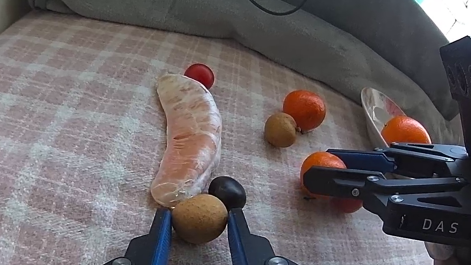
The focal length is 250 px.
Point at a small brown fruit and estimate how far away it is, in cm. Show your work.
Position in the image: (281, 125)
Opposite edges: (280, 112), (280, 147)
Span in pixels = 147 - 112 = 35 px
True span ≈ 2.8 cm
Depth = focal length × true span / span in pixels = 250 × 2.8 / 35 = 20.0 cm
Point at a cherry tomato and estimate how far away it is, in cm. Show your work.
Position in the image: (200, 73)
Opposite edges: (189, 66), (214, 81)
Span in pixels = √((214 - 189)² + (81 - 66)²) = 29 px
True span ≈ 2.4 cm
Depth = focal length × true span / span in pixels = 250 × 2.4 / 29 = 20.7 cm
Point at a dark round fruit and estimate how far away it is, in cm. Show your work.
Position in the image: (226, 188)
Opposite edges: (213, 179), (244, 205)
Span in pixels = √((244 - 213)² + (205 - 179)²) = 40 px
True span ≈ 2.4 cm
Depth = focal length × true span / span in pixels = 250 × 2.4 / 40 = 15.0 cm
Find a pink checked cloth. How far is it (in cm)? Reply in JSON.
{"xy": [27, 173], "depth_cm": 11.9}
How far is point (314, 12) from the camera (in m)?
0.282
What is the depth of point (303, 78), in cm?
30.0
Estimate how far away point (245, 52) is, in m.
0.282
